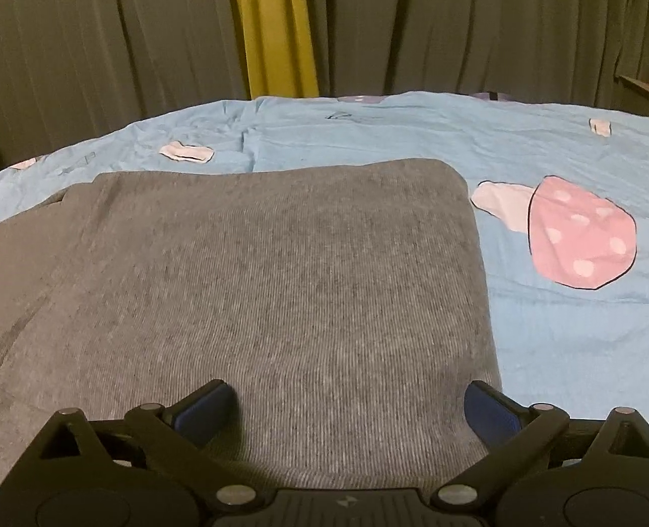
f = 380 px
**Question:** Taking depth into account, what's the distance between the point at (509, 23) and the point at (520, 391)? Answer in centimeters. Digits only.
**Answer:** 123.1

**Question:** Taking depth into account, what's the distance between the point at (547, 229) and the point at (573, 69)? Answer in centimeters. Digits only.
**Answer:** 116.3

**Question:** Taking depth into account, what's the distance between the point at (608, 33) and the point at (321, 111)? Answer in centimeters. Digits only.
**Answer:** 116.8

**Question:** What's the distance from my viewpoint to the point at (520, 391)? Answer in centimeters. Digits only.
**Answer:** 16.2

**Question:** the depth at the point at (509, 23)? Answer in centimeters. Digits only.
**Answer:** 92.1

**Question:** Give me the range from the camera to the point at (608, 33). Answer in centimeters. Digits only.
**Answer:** 82.0

